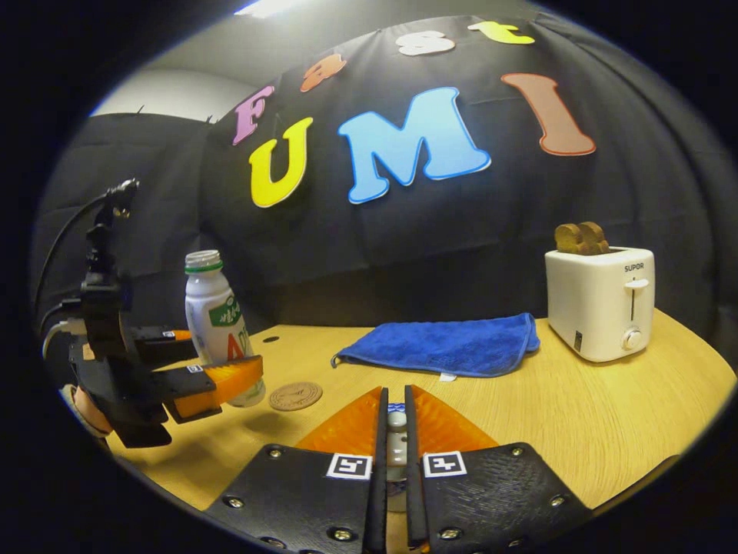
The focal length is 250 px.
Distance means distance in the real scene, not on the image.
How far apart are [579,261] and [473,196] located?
0.29 m

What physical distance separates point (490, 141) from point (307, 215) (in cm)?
53.4

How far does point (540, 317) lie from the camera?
43.8 centimetres

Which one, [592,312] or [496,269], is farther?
[496,269]

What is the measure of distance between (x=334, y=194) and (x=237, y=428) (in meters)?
0.62

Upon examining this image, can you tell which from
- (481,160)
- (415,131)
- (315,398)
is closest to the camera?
(315,398)

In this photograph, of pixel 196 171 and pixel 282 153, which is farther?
pixel 196 171

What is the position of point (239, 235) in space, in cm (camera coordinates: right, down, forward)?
(-46.5, -17.2, 77.9)

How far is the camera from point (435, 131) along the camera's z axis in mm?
475

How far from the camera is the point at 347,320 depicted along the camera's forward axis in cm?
68.6

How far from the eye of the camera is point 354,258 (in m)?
0.63

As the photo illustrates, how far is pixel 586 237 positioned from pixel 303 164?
0.72 m

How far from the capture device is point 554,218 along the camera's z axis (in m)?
0.40

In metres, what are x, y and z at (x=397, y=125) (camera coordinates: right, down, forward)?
(0.063, -0.439, 0.512)

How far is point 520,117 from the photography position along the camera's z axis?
379 millimetres

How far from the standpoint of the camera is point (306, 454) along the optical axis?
62 mm

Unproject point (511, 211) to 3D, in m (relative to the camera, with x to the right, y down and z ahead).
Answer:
(0.299, -0.160, 0.438)

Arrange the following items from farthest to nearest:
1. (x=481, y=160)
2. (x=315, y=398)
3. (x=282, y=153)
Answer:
(x=282, y=153), (x=481, y=160), (x=315, y=398)

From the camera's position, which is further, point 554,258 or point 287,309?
point 287,309

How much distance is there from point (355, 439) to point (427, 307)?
50.8 cm

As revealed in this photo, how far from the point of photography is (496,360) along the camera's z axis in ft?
0.96

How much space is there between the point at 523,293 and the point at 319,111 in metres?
0.82

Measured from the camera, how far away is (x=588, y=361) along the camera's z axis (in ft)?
0.72
